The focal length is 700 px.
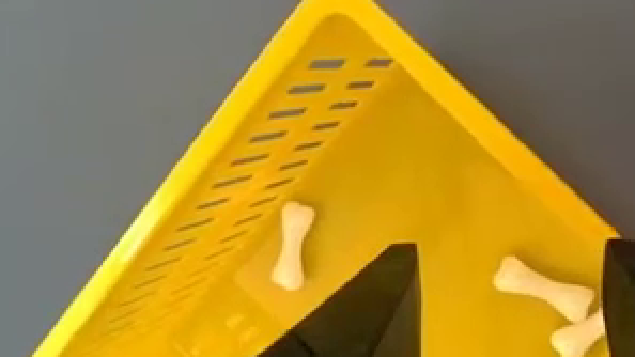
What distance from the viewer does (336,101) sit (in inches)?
6.36

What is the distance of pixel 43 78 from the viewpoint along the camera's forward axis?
22.3cm

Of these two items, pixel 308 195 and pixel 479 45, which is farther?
pixel 308 195

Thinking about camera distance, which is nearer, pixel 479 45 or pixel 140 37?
pixel 479 45

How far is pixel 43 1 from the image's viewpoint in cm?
21.6

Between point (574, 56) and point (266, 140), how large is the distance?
0.07 meters

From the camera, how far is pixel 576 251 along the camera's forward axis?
16.7 cm

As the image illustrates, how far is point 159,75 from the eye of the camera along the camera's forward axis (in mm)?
206

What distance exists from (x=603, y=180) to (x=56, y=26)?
6.26 inches

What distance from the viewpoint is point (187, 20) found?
0.20 meters

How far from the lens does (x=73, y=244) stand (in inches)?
9.26

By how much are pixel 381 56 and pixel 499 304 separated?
2.87 inches

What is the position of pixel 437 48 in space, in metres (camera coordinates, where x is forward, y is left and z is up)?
(0.171, -0.030, 0.032)

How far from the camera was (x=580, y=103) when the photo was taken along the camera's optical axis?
15.9 cm

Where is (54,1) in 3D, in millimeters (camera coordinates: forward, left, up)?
(214, 73, 51)

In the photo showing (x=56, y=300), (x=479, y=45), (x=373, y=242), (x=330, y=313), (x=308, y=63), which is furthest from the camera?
(x=56, y=300)

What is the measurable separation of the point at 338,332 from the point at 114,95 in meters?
0.16

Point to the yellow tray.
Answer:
[221,242]
